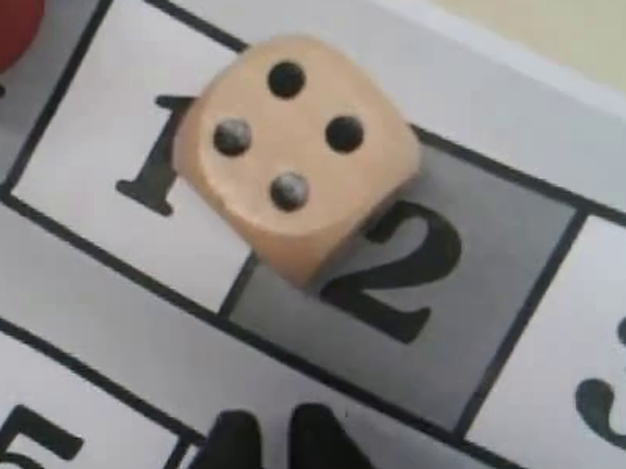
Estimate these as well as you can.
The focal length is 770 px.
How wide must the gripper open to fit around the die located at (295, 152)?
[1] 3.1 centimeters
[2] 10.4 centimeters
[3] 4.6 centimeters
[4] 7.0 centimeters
1

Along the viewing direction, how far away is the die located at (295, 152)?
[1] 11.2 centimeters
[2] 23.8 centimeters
1

